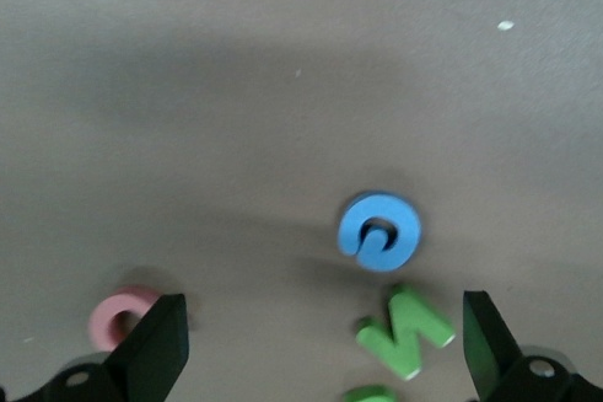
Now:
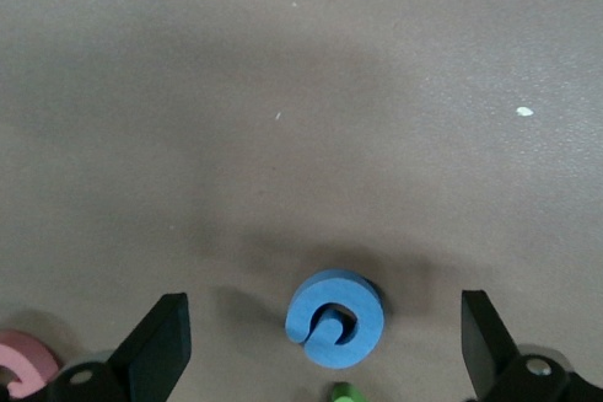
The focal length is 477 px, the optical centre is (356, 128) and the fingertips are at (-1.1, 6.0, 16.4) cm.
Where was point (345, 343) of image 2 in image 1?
[391, 248]
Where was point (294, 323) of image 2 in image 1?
[344, 240]
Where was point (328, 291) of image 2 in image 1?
[368, 209]
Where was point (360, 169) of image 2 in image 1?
[375, 102]
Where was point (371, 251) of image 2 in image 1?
[398, 170]
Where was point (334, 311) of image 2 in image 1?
[377, 224]
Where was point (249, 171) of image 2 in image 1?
[284, 123]
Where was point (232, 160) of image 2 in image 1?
[269, 116]
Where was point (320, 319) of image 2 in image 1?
[367, 232]
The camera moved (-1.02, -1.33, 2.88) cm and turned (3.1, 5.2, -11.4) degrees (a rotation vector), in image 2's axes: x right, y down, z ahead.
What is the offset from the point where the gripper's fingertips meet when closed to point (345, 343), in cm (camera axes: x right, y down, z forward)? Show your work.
Match in image 1: (391, 248)
Lens distortion: small
With the camera's turn undone = (391, 248) rotated by (-3.1, -5.2, 11.4) degrees = (321, 276)
Parallax in y = 276 − 343 = -67 px
Pixels from centre = 276 − 128 = 148 px
Depth = (focal length × move down − pixels from centre × move ahead) ÷ parallax = (477 × (-1.33) − 148 × 2.88) ÷ (-67) = (-634.41 − 426.24) ÷ (-67) = -1060.65 ÷ (-67) = 15.8 cm
Right of the camera = (x − centre x) × depth ÷ focal length = (345 − 356) × 15.8 ÷ 477 = -0.4 cm
Down from the camera = (y − centre y) × depth ÷ focal length = (343 − 128) × 15.8 ÷ 477 = 7.1 cm
Offset = (right, down, depth) − fingertips = (-0.4, 7.1, 15.8) − (-1.1, 6.0, 16.4) = (0.7, 1.1, -0.6) cm
Would closing now pinch that exact spot? maybe
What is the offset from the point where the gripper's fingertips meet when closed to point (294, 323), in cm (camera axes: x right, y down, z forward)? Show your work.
Match in image 1: (344, 240)
Lens distortion: small
With the camera's turn undone = (344, 240) rotated by (-3.1, -5.2, 11.4) degrees = (275, 259)
Parallax in y = 259 − 323 = -64 px
Pixels from centre = 259 − 128 = 131 px
Depth = (focal length × move down − pixels from centre × move ahead) ÷ parallax = (477 × (-1.33) − 131 × 2.88) ÷ (-64) = (-634.41 − 377.28) ÷ (-64) = -1011.69 ÷ (-64) = 15.8 cm
Right of the camera = (x − centre x) × depth ÷ focal length = (294 − 356) × 15.8 ÷ 477 = -2.1 cm
Down from the camera = (y − centre y) × depth ÷ focal length = (323 − 128) × 15.8 ÷ 477 = 6.5 cm
Offset = (right, down, depth) − fingertips = (-2.1, 6.5, 15.8) − (-1.1, 6.0, 16.4) = (-1.0, 0.5, -0.6) cm
Would closing now pinch that exact spot? yes
